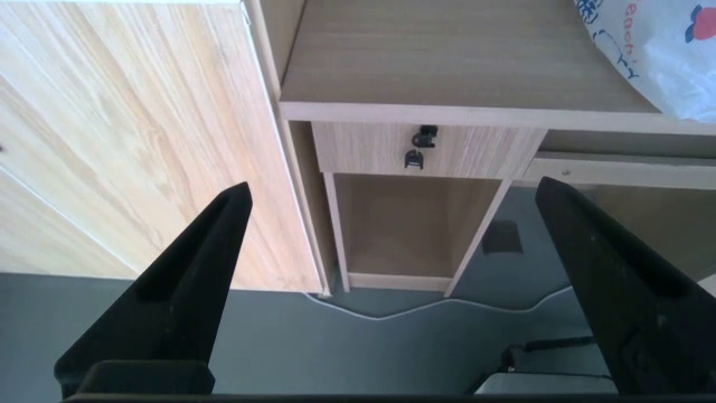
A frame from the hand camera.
> distance camera point (329, 298)
Give it in centimetres.
104.2
> What distance is there between point (458, 382) and point (300, 320)? Give it in centimetres.
42.5
> Between point (326, 39) and point (300, 320), which is further from where the shot was taken?
point (300, 320)
> Given point (517, 103) and point (458, 382), return the one closer to the camera.
point (517, 103)
> Tell me how far into the scene point (218, 57) sits, measured from the camera. Give it in centimetres.
39.3
> What's the 3D distance point (326, 39) to point (218, 57)? Give it in centimetres.
15.7
> What's the distance to point (432, 375) from the camera position? Give it in centimetres.
92.6
